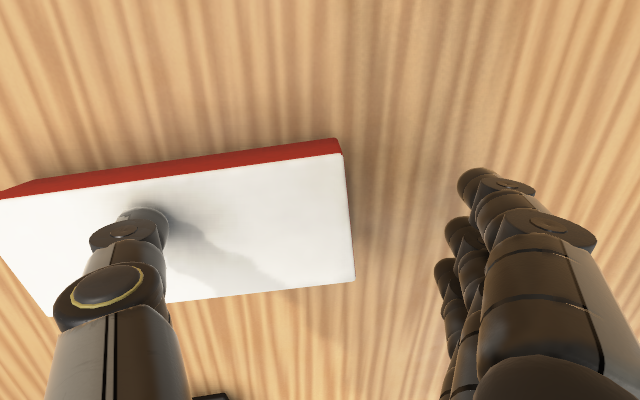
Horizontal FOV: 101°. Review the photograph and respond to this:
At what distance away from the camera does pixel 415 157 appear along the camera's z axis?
190 millimetres

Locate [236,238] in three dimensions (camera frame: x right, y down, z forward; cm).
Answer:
(-5.1, 2.4, 16.3)

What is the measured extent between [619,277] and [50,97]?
46.4 centimetres

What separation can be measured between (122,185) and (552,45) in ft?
0.87

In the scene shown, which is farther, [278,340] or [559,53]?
[278,340]

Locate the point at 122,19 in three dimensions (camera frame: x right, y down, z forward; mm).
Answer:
(-113, -104, 154)

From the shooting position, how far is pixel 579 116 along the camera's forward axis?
0.591 feet

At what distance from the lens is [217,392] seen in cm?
29.8

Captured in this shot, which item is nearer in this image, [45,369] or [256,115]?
[256,115]

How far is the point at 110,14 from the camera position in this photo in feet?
0.50

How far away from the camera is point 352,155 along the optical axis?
0.19 m

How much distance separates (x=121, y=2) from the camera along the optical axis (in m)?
0.15

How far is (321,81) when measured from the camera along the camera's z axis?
169 mm

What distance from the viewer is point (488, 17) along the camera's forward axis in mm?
156

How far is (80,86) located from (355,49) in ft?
0.57

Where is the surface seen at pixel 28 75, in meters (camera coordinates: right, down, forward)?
(-0.180, -0.077, 0.165)

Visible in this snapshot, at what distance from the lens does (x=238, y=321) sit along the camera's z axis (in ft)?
0.83

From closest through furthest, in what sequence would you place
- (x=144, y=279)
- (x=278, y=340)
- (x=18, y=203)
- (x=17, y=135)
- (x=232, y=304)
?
1. (x=144, y=279)
2. (x=18, y=203)
3. (x=17, y=135)
4. (x=232, y=304)
5. (x=278, y=340)

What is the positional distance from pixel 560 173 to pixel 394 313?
0.573ft

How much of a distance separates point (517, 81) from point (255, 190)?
178 mm

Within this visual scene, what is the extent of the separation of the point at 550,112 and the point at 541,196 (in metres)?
0.06

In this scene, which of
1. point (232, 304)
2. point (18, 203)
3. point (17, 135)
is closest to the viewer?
point (18, 203)

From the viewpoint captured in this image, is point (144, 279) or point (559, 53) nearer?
point (144, 279)
